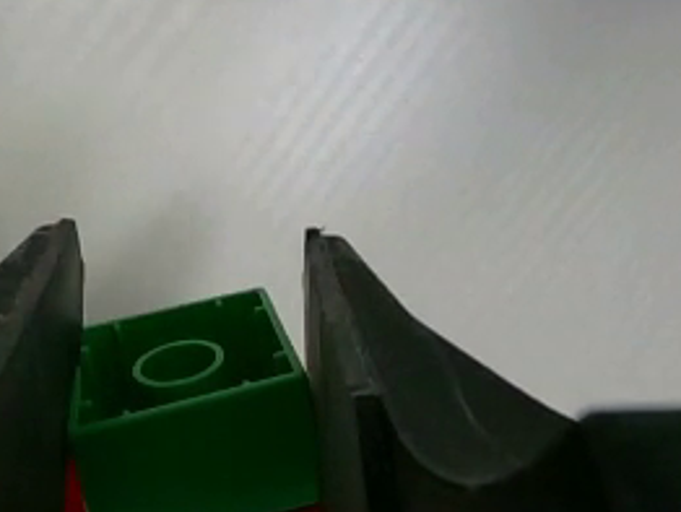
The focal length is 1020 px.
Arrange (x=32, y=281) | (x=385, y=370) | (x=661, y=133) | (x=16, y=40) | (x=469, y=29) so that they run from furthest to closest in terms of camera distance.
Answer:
(x=661, y=133), (x=469, y=29), (x=16, y=40), (x=32, y=281), (x=385, y=370)

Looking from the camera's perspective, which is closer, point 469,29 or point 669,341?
point 469,29

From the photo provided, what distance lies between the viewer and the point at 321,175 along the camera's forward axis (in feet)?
0.68

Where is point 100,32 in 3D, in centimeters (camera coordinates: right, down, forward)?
(-4.4, -4.1, 17.9)

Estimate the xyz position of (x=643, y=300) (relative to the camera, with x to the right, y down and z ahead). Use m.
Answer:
(0.071, 0.010, 0.252)

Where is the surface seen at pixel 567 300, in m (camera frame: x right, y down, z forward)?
(0.051, 0.009, 0.242)

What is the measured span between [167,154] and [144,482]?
7.8cm

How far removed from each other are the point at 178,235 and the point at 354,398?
4.43 inches

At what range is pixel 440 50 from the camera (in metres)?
0.21

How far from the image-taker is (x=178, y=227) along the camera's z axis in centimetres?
19.6

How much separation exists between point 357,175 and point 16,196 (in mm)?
69

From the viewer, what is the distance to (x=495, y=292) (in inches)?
9.16

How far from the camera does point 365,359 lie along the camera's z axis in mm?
97

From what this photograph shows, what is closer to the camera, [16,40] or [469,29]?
[16,40]

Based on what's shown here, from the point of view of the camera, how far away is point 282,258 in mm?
208

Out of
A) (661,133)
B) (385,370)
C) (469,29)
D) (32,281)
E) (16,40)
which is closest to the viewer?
(385,370)

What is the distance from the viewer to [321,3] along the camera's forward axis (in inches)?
7.72

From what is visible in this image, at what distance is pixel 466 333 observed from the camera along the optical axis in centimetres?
23.2

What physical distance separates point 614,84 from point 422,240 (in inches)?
2.26

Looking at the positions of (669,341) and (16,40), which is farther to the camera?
(669,341)

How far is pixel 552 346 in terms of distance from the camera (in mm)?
244

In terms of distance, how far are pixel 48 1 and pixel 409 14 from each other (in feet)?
0.24

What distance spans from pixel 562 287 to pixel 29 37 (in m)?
0.13
